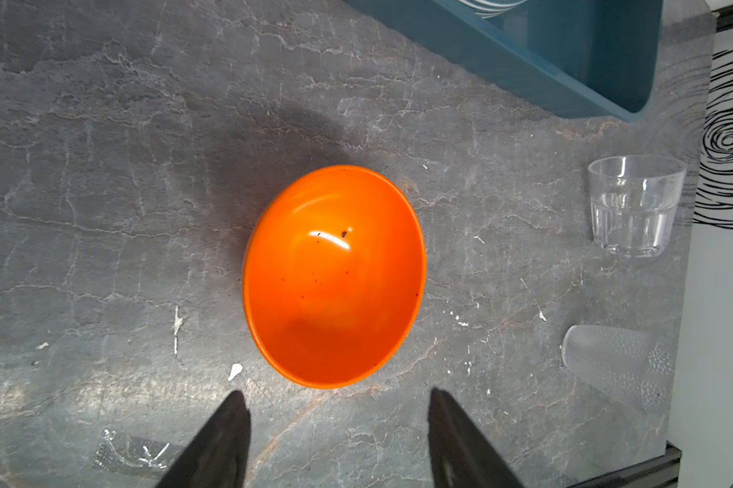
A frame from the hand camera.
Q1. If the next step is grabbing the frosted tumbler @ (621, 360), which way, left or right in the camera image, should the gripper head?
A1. right

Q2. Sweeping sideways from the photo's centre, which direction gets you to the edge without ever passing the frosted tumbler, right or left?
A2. left

